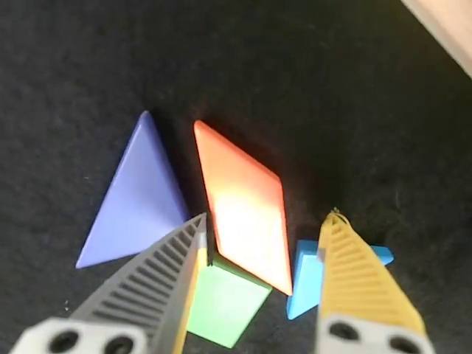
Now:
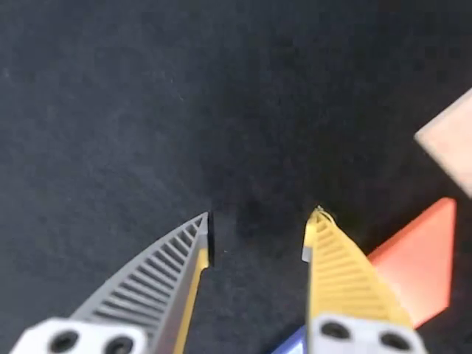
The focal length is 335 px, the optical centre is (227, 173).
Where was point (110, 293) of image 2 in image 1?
on the gripper
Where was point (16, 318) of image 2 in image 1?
out of view
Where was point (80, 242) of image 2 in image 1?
out of view
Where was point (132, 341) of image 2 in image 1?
on the gripper
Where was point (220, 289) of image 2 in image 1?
[49, 92]
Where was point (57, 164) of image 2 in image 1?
out of view
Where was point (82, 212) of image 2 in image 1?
out of view
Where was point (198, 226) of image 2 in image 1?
on the gripper
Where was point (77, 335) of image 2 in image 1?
on the gripper
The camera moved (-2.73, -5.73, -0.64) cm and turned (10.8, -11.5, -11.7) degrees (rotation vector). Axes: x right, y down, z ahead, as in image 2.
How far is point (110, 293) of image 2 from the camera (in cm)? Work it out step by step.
Match in image 1: it moves with the camera, so can't triangulate
Depth by eye ≈ 8.6 cm
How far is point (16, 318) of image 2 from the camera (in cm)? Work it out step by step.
Match in image 1: out of view, so can't triangulate
Depth by eye ≈ 16.2 cm
